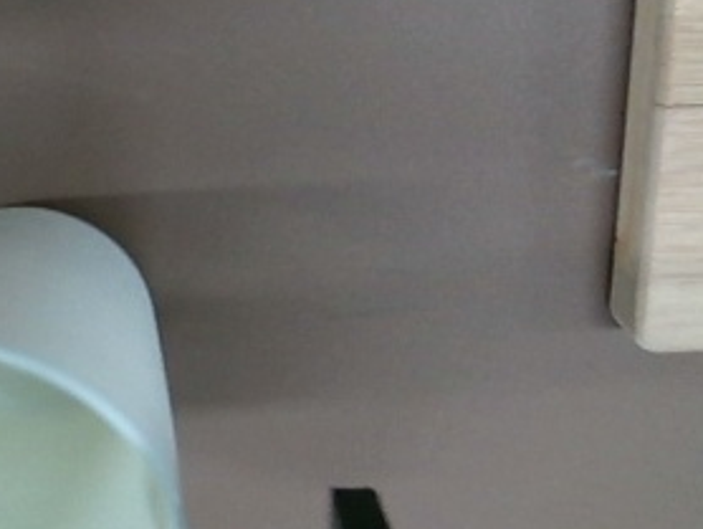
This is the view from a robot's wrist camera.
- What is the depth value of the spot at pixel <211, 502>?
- 240 mm
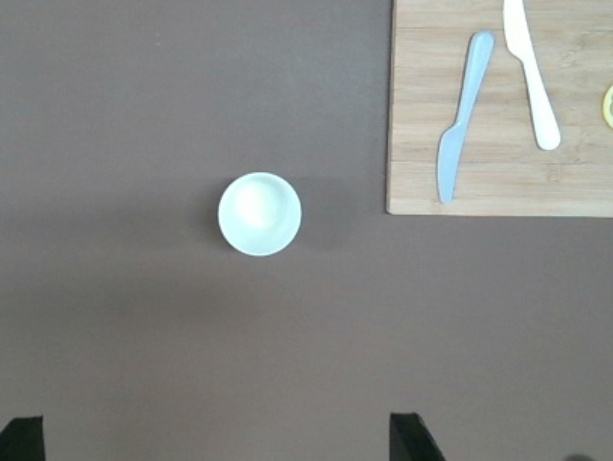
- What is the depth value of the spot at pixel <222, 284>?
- 624 mm
